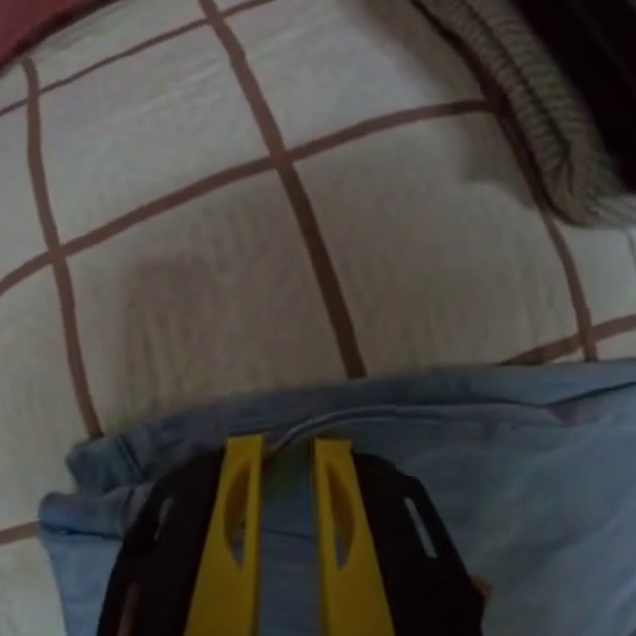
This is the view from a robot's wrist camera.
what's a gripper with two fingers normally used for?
it's used for grasping and picking things up.
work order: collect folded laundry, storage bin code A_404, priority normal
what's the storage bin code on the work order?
the storage bin code is A_404.
How far is the spot at column 36, row 205 located from the blue jeans at column 559, row 513?
roughly 53.3 centimetres
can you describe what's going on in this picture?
a gripper with yellow and black fingers is reaching down over some blue fabric that looks like folded clothing. it's lying on a pale sheet with a brown grid pattern. a ribbed greyish fabric and something dark sit in the top right, with a bit of reddish material in the top left.
Find the real distance, not the image one, between the spot at column 112, row 180 and the spot at column 135, row 230.
roughly 5.8 centimetres
If I drew a straight line from the checked bed at column 193, row 239 to the spot at column 592, row 483, how long would it be?
roughly 38.6 centimetres
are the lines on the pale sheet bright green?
no, the lines on the sheet are brown.
How far into the scene is the checked bed at column 193, row 239, counting from the camera?
roughly 27.1 centimetres
